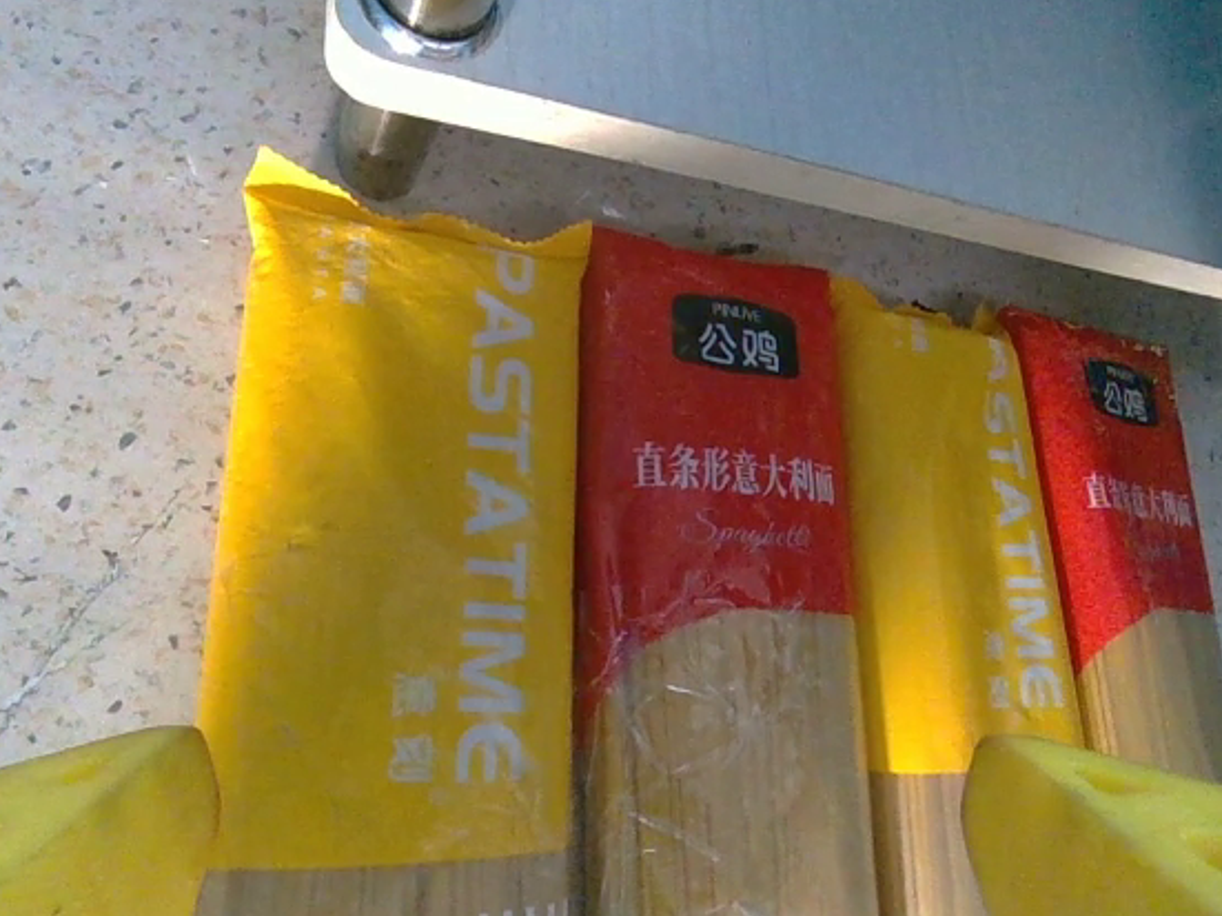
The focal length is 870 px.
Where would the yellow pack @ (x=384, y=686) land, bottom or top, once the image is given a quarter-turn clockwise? top
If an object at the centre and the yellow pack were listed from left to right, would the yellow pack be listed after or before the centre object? before
